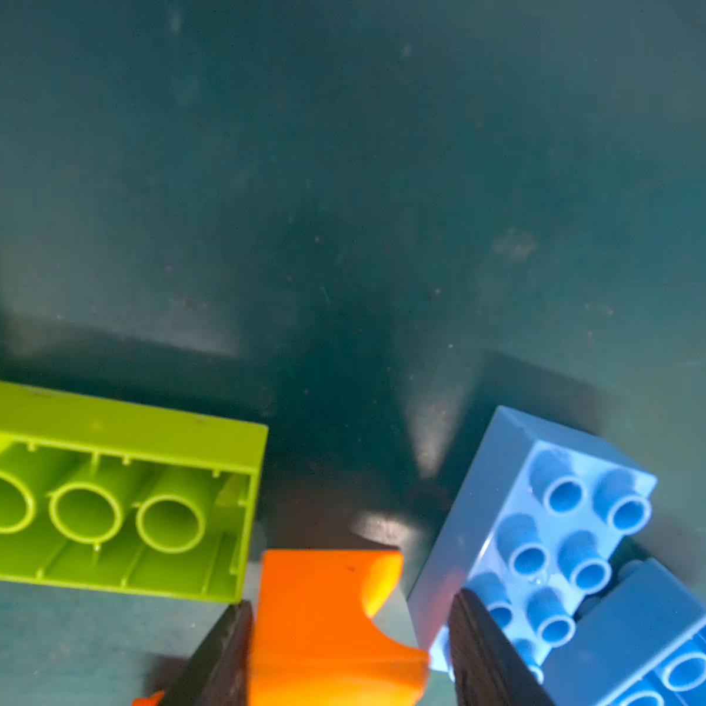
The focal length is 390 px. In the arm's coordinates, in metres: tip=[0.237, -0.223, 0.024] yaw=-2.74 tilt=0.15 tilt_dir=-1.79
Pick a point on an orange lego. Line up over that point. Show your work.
Orange lego: pixel (323, 658)
Going straight down, the gripper lands at: (343, 608)
Error right in the image ≈ -0.006 m
Error up in the image ≈ 0.005 m, ignoring height (the point only appears below the landing spot because of the viewpoint)
Image right, in the arm's axes = (cos(yaw), sin(yaw)) = (cos(-2.74), sin(-2.74)) = (-0.920, -0.391)
Image up, in the arm's axes = (-sin(yaw), cos(yaw)) = (0.391, -0.920)
Move = error right × image right + error up × image up = -0.006 × (-0.920, -0.391) + 0.005 × (0.391, -0.920) = (0.007, -0.002) m
New position = tip + move = (0.237, -0.223) + (0.007, -0.002) = (0.244, -0.225) m
Length of the move = √(0.007² + (-0.002)²) = 0.007 m
Lined up before moving (within 0.02 m)? 0.007 < 0.02, so yes
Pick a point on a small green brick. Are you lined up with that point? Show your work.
Small green brick: pixel (60, 489)
Going straight down, the gripper lands at: (343, 608)
Error right in the image ≈ -0.054 m
Error up in the image ≈ 0.036 m
Image right, in the arm's axes = (cos(yaw), sin(yaw)) = (cos(-2.74), sin(-2.74)) = (-0.920, -0.391)
Image up, in the arm's axes = (-sin(yaw), cos(yaw)) = (0.391, -0.920)
Move = error right × image right + error up × image up = -0.054 × (-0.920, -0.391) + 0.036 × (0.391, -0.920) = (0.064, -0.012) m
New position = tip + move = (0.237, -0.223) + (0.064, -0.012) = (0.301, -0.235) m
Length of the move = √(0.064² + (-0.012)²) = 0.065 m
Lined up (within 0.02 m)? 0.065 ≥ 0.02, so no
